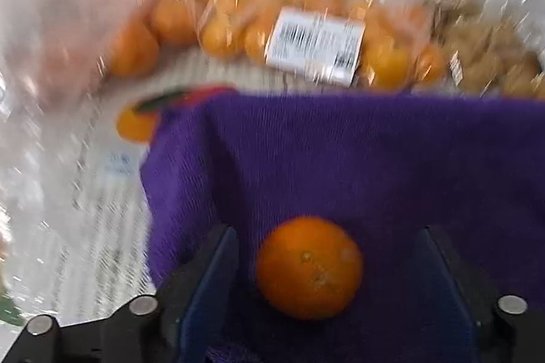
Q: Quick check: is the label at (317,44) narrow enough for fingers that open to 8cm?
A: Yes
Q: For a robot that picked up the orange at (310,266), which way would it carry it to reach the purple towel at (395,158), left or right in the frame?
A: right
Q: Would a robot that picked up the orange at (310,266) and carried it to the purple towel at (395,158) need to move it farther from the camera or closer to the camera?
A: farther
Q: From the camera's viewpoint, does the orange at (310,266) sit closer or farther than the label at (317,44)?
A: closer
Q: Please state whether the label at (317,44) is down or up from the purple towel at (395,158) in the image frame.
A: up
